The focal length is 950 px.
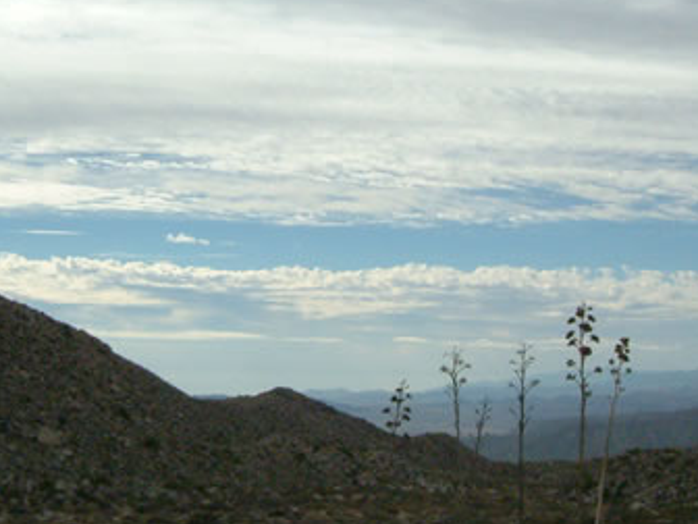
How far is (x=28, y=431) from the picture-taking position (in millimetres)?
36597

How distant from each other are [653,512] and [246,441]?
22.6 metres

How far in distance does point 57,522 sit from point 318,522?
1062 centimetres

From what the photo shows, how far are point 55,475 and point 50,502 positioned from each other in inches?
96.9

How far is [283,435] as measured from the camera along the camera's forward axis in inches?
2136

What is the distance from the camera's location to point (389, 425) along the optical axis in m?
19.0

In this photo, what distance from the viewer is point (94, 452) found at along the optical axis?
38.1m

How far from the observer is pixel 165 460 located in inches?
1614

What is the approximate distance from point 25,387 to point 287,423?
23192mm

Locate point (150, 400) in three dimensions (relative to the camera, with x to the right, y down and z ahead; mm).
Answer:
(-9811, 6874, 47655)

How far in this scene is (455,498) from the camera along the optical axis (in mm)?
43616

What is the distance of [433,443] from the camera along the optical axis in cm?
7254

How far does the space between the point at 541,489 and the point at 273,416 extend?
18.2 metres

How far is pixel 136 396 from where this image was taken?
1844 inches

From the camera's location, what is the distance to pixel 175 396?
51348mm

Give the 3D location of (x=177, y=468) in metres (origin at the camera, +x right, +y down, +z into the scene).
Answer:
(-7.29, 8.84, 40.88)

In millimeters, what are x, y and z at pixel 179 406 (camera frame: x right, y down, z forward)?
(-8746, 7506, 49725)

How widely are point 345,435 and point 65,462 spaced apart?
2976cm
